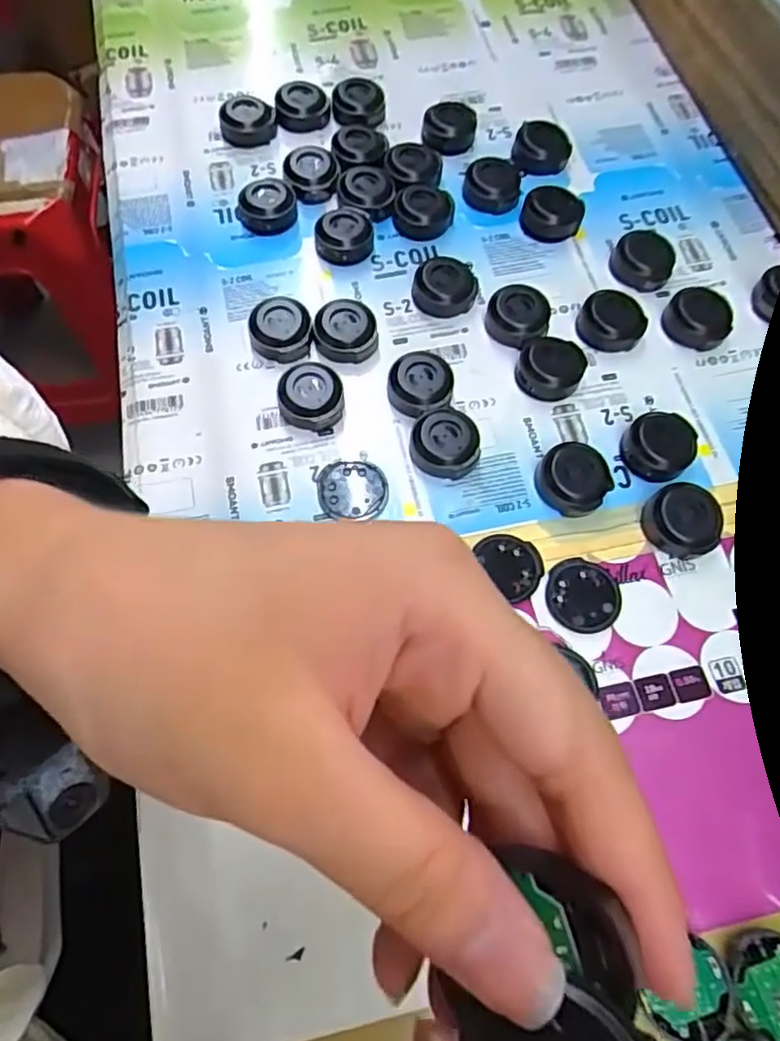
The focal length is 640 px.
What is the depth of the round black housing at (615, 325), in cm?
30.9
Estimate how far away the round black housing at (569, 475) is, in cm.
27.3
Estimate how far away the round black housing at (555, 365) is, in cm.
29.8
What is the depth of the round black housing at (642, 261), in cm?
32.4
